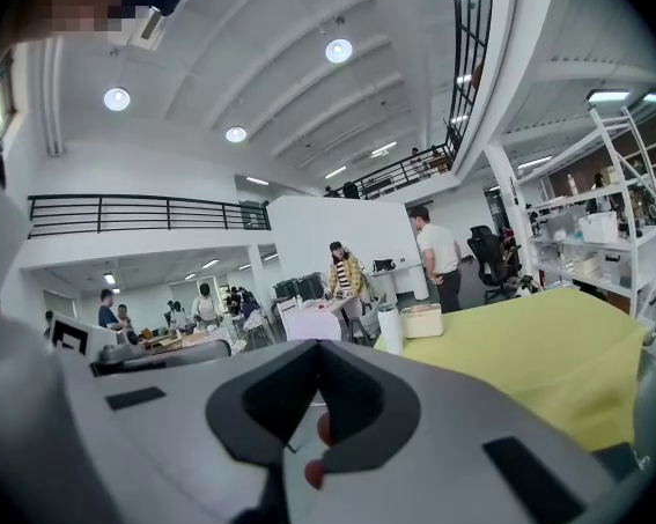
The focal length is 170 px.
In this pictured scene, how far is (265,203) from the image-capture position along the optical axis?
6102mm

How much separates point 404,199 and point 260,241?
4556 mm

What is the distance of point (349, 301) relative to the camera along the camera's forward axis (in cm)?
229.5

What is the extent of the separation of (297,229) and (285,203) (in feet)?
3.25

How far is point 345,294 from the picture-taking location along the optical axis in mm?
2242

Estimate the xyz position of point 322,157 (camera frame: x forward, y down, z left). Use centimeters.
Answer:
(758.7, -502.0, 25.2)

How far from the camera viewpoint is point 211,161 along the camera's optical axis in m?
4.21

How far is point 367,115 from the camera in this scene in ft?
17.53

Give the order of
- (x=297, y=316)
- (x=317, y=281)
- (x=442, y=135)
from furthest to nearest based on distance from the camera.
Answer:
(x=442, y=135) > (x=317, y=281) > (x=297, y=316)

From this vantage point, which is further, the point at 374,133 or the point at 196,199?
the point at 374,133

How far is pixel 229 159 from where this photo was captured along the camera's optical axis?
4776mm

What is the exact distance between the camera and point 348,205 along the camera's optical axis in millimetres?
4173

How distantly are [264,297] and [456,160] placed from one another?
21.142 feet

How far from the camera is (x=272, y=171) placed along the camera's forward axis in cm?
636.5

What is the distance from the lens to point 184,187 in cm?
352.7

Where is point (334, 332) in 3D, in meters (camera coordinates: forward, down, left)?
(1.744, 0.733, -0.074)

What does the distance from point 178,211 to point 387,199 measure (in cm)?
580.6

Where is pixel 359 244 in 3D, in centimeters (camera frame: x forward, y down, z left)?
(417.7, -42.1, -76.0)

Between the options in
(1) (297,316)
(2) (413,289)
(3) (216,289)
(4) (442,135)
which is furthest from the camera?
(3) (216,289)

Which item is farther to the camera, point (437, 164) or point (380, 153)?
point (380, 153)

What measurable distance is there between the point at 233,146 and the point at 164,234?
4.12 meters

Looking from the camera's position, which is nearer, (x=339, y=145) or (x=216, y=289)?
(x=339, y=145)

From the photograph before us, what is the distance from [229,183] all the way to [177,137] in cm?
216.1
